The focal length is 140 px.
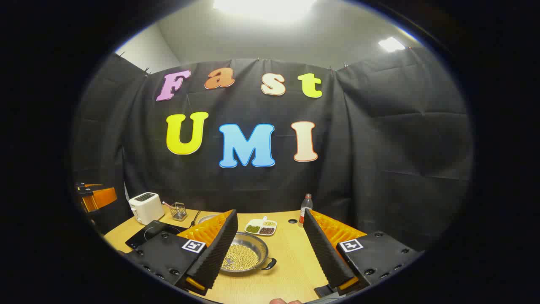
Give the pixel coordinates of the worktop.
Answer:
[295, 261]

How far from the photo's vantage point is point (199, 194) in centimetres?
76.7

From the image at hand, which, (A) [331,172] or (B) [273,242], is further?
(A) [331,172]

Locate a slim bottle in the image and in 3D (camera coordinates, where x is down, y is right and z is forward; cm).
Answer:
(305, 205), at (28.8, 17.4, 63.0)

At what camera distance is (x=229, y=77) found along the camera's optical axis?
77.7 centimetres

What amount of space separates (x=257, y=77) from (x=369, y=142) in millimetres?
919

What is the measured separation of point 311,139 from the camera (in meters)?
0.874

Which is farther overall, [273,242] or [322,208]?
[322,208]

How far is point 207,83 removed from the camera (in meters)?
0.754

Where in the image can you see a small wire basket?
(179, 211)

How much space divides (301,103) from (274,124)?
26.7cm

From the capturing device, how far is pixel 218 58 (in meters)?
0.771

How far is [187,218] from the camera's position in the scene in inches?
24.47

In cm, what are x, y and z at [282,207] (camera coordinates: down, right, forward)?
(39.6, 8.0, 85.3)

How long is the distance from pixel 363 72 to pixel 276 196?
123.9cm

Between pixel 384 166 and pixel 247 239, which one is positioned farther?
pixel 384 166

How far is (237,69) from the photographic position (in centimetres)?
78.2

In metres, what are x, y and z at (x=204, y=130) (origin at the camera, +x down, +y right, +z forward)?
(-0.179, -0.416, 0.766)

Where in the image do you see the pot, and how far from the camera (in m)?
(244,255), 0.384 m

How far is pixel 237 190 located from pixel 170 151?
0.552m

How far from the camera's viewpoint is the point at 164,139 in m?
0.718
